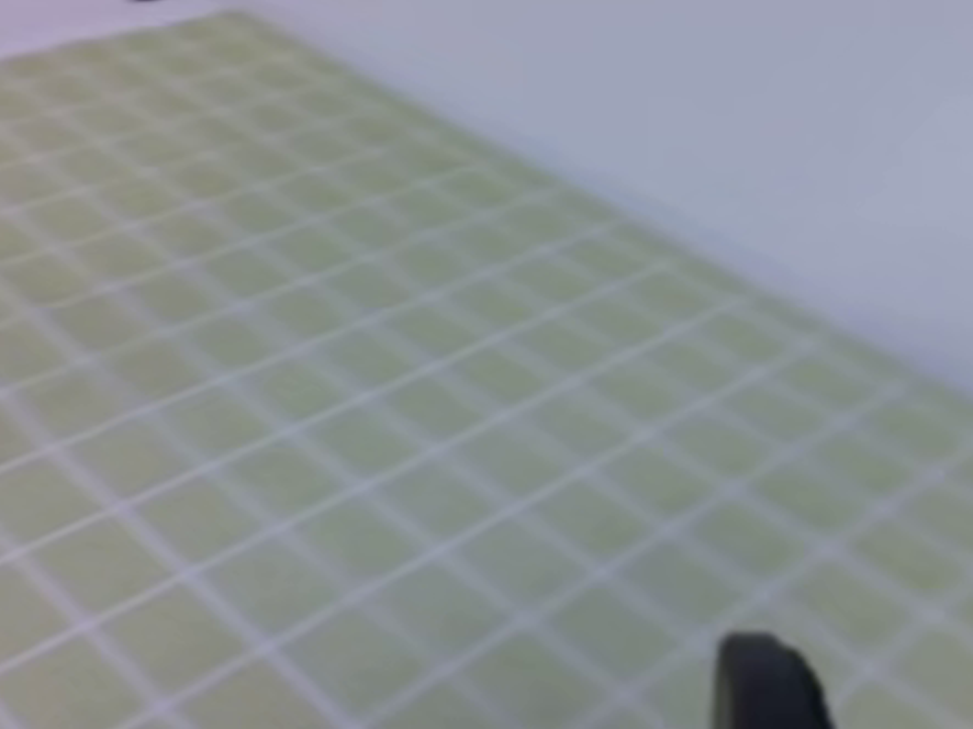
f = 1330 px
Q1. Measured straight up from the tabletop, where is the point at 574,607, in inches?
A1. Its height is 0.0 inches.

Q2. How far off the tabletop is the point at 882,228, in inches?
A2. It's 2.2 inches up.

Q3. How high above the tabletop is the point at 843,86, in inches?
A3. Its height is 4.4 inches.

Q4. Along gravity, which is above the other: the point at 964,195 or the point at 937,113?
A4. It's the point at 937,113.

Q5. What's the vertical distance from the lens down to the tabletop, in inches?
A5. The camera is at 12.9 inches.

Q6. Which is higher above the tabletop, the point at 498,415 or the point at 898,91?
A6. It's the point at 898,91.

